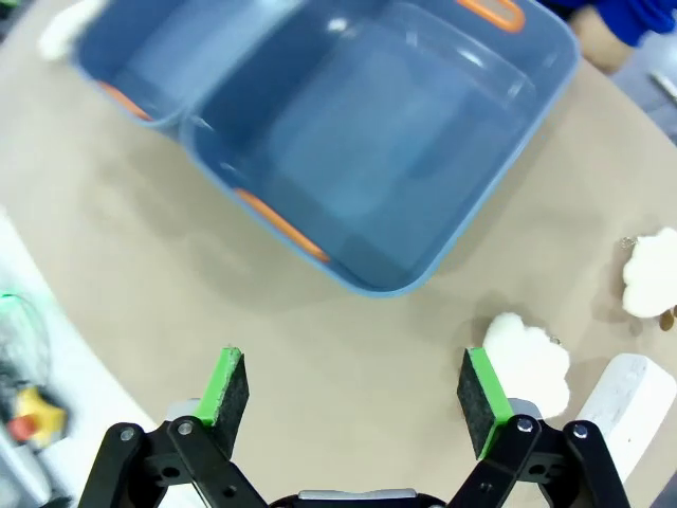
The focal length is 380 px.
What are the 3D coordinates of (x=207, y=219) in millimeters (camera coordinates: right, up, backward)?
(-123, 39, -343)

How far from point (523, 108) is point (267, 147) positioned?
0.244 meters

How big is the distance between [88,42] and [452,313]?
44.4 cm

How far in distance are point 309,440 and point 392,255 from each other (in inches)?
7.01

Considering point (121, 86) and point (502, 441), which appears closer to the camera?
point (502, 441)

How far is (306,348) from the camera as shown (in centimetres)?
32.2

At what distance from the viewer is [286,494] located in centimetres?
31.0

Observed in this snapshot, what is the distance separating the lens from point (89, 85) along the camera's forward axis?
381mm

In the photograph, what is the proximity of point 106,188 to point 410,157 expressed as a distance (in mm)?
320

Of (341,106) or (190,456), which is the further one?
(341,106)

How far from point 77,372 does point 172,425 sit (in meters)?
0.589

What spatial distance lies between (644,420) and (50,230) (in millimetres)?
630

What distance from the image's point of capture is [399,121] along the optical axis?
0.327 m

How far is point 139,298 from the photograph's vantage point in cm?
34.5

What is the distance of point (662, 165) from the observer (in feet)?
0.983

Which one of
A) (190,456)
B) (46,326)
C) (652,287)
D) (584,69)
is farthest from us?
(46,326)

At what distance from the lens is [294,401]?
31.9 cm

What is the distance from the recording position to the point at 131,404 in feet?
1.634

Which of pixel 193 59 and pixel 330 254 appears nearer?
pixel 330 254

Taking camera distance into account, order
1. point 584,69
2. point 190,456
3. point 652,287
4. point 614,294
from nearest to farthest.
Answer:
point 190,456 → point 652,287 → point 614,294 → point 584,69

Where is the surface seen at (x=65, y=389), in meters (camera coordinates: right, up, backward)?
(-0.472, -0.221, -0.512)

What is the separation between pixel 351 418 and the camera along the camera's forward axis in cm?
31.1

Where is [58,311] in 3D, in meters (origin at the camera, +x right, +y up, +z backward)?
(-0.479, -0.086, -0.526)
